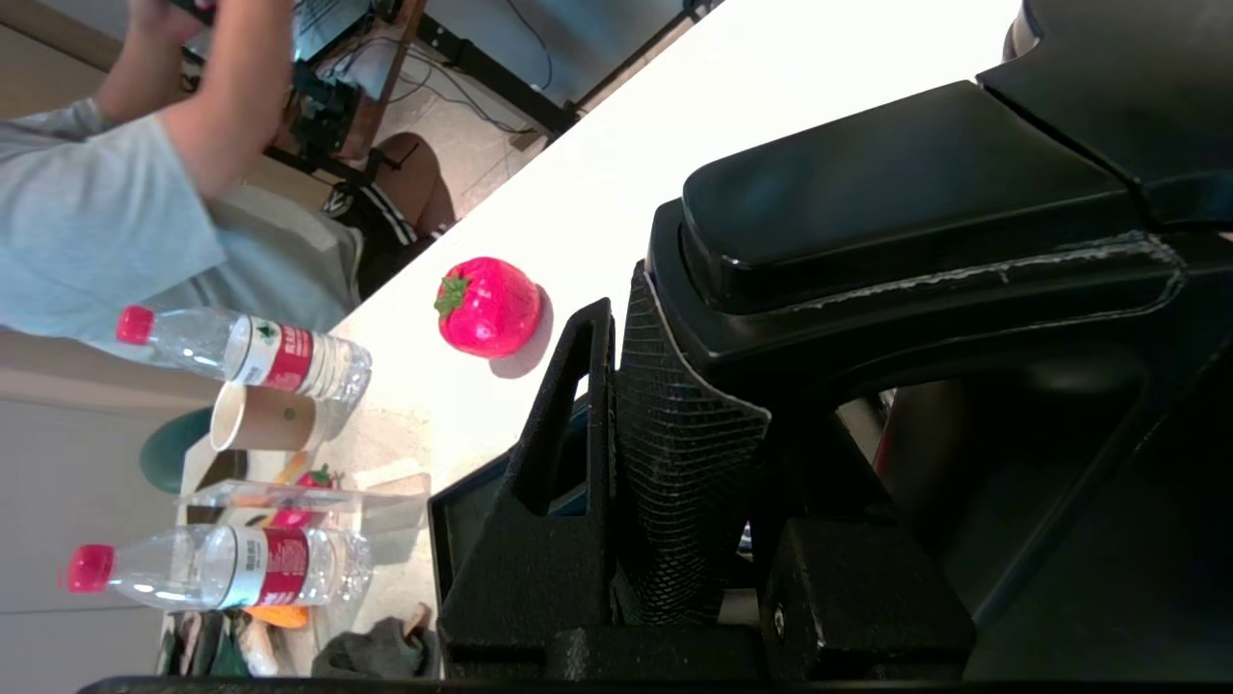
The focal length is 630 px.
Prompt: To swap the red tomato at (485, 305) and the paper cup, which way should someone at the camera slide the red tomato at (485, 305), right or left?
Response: Left.

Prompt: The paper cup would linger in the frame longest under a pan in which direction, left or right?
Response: Left.

